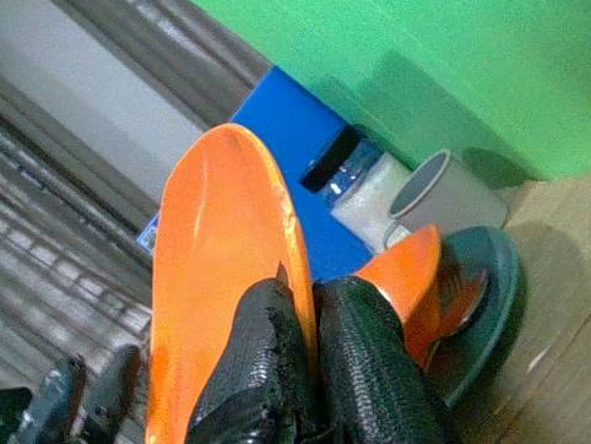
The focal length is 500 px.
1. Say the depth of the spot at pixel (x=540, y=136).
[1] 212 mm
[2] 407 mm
2
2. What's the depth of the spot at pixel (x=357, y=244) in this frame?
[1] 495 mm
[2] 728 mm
2
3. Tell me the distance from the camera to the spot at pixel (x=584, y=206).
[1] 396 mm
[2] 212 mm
1
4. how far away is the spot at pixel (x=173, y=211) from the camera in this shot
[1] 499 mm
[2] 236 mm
2
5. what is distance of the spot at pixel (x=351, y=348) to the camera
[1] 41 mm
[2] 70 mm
2
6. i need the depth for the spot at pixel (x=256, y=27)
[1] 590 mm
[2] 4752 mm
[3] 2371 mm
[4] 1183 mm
1
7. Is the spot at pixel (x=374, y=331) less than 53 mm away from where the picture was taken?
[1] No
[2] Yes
1
